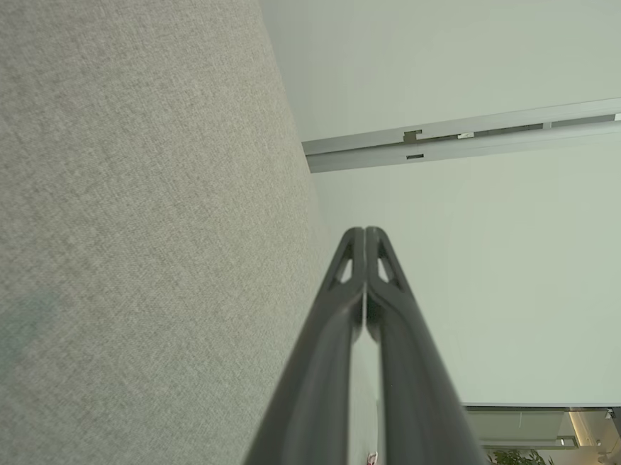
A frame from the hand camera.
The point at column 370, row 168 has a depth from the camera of 70.8 cm.
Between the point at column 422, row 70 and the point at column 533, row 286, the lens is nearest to the point at column 422, row 70.
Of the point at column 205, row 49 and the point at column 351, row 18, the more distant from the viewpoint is the point at column 351, row 18.
